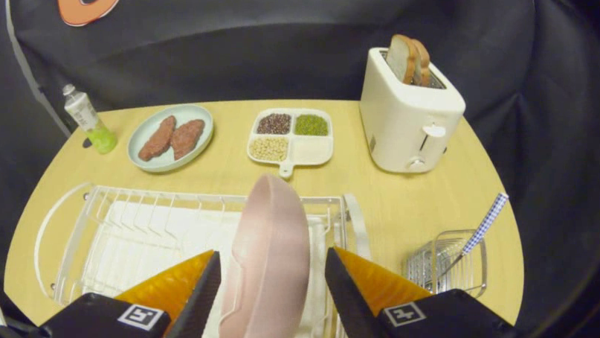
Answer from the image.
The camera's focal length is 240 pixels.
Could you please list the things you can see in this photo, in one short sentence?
I can see a toaster with bread, a divided dish of grains or beans, a plate with two brown pieces of food, a bottle, a dish rack, a pink dish, and a wire basket holding a utensil on a table.

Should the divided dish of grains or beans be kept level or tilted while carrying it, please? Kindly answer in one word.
Level

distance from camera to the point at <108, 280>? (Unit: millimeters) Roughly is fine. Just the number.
249

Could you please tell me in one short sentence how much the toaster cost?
I'm sorry, but I can't tell the toaster's price from the photo.

